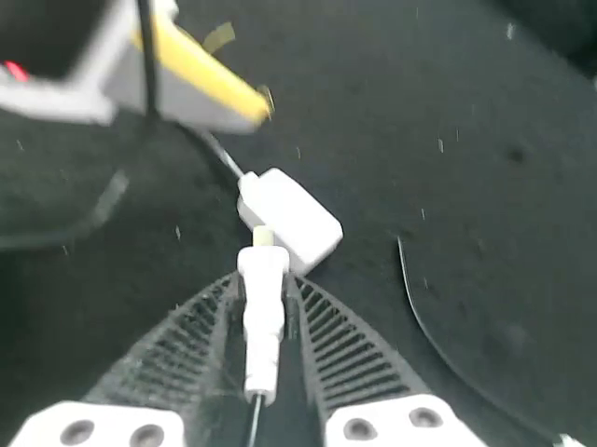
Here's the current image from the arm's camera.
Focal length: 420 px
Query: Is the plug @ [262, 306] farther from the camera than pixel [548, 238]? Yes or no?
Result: No.
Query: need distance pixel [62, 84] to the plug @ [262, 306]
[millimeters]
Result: 80 mm.
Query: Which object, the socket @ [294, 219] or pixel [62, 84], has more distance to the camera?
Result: The socket @ [294, 219].
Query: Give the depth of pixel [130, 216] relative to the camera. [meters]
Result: 0.202 m.
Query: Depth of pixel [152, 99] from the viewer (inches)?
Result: 5.0 in.
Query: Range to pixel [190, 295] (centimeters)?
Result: 19.1 cm.
